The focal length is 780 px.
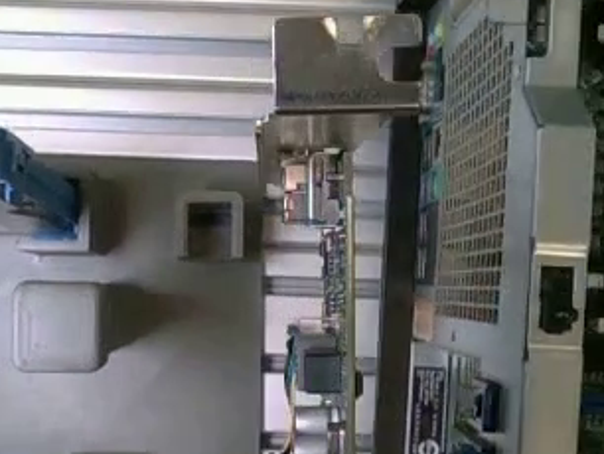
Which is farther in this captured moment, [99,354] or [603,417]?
[603,417]

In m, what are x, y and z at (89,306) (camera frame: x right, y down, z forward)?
(-0.068, 0.025, 0.243)

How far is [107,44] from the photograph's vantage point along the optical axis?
1.309 ft

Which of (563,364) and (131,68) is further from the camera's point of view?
(131,68)

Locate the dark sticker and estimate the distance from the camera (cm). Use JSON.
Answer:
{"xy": [429, 449], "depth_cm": 37.4}

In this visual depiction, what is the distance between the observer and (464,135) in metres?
0.314

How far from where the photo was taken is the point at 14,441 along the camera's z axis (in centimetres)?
37.0

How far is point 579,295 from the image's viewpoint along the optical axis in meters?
0.229

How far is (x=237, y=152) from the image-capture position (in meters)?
0.397

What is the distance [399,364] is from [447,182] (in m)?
0.095

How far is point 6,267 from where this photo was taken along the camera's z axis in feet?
1.239

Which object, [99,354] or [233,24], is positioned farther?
[233,24]

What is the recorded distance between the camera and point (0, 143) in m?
0.234

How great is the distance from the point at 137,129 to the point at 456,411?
0.688 ft

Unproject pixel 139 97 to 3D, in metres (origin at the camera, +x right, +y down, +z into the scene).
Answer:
(-0.083, -0.065, 0.397)

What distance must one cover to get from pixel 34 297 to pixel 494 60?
17.6 centimetres

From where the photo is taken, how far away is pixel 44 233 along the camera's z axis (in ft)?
1.145

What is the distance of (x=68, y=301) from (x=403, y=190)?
7.55 inches
